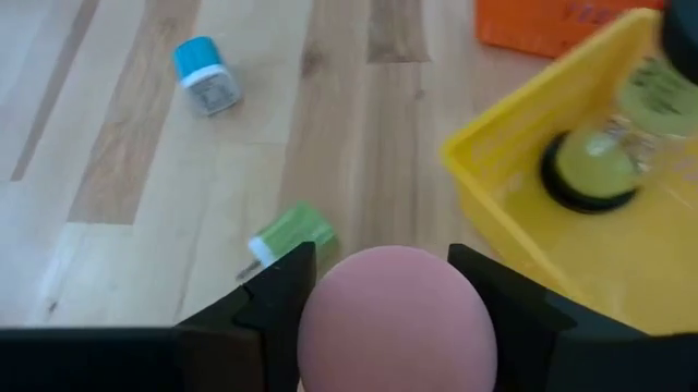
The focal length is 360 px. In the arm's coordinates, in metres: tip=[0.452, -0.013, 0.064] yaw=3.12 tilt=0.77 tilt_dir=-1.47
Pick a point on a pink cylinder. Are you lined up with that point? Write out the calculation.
Pink cylinder: pixel (397, 316)
Where the gripper would land if it went straight down: (384, 259)
Offset right in the image ≈ 0.003 m
Offset up in the image ≈ -0.020 m
Image right, in the arm's axes = (cos(yaw), sin(yaw)) = (cos(3.12), sin(3.12)) = (-1.000, 0.022)
Image up, in the arm's axes = (-sin(yaw), cos(yaw)) = (-0.022, -1.000)
Move = offset right · image right + offset up · image up = 0.003 · (-1.000, 0.022) + (-0.020) · (-0.022, -1.000) = (-0.003, 0.020) m
New position = tip + move = (0.452, -0.013) + (-0.003, 0.020) = (0.449, 0.007) m
Length of the move = √((-0.003)² + 0.020²) = 0.02022 m
Lined up (within 0.02 m)? 0.02022 ≥ 0.02, so no
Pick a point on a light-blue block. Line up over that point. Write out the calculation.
Light-blue block: pixel (204, 75)
Where the gripper would land if it went straight down: (384, 259)
Offset right in the image ≈ -0.101 m
Offset up in the image ≈ 0.120 m
Image right, in the arm's axes = (cos(yaw), sin(yaw)) = (cos(3.12), sin(3.12)) = (-1.000, 0.022)
Image up, in the arm's axes = (-sin(yaw), cos(yaw)) = (-0.022, -1.000)
Move = offset right · image right + offset up · image up = -0.101 · (-1.000, 0.022) + 0.120 · (-0.022, -1.000) = (0.098, -0.122) m
New position = tip + move = (0.452, -0.013) + (0.098, -0.122) = (0.550, -0.135) m
Length of the move = √(0.098² + (-0.122)²) = 0.156 m
Lined up before the move (within 0.02 m)? 0.156 ≥ 0.02, so no
